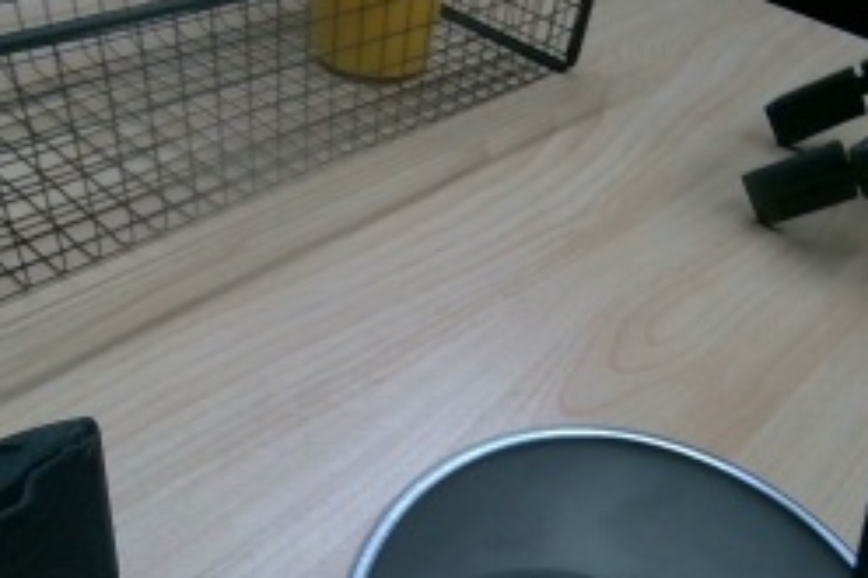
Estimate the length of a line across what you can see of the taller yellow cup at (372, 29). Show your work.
Physical span ~ 5.8 cm
Endpoints: (313, 29), (432, 29)
Apparent span = 432 - 313 = 119 px
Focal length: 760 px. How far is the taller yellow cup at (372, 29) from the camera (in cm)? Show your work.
Distance = focal length * physical span / apparent span = 760 * 5.8 / 119 = 37.0 cm
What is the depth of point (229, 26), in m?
0.406
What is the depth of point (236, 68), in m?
0.371
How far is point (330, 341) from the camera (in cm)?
25.0
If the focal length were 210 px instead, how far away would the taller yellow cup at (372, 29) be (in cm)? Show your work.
Distance = focal length * physical span / apparent span = 210 * 5.8 / 119 = 10.2 cm
